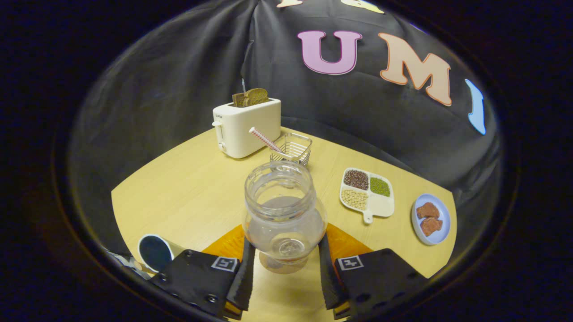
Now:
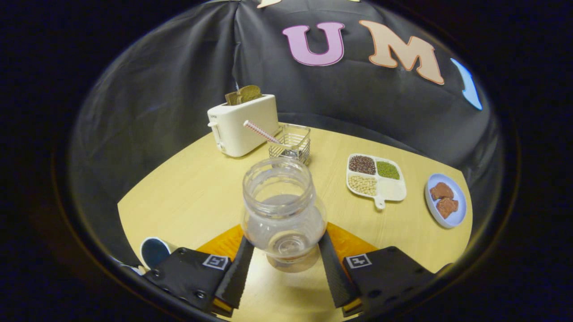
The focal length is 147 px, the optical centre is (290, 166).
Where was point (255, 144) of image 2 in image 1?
[256, 147]
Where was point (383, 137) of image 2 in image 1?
[380, 151]
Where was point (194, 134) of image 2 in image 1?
[195, 128]
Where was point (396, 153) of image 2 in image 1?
[390, 170]
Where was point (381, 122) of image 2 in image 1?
[380, 137]
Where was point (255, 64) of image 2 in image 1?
[265, 64]
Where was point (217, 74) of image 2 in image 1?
[226, 70]
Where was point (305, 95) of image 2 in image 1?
[310, 101]
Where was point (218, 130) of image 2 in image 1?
[221, 130]
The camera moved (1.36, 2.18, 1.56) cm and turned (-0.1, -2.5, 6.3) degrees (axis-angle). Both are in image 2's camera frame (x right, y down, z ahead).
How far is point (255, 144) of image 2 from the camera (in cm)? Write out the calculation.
In image 1: (256, 147)
Lens distortion: small
With the camera's turn undone = (256, 147) rotated by (0.1, 2.5, -6.3) degrees = (261, 150)
Disparity in x = 261 - 255 = 6 px, too small to triangulate
Estimated depth: about 45.6 cm
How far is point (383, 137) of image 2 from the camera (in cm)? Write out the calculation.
In image 1: (380, 151)
Lens distortion: too large to triangulate
Estimated depth: about 53.3 cm
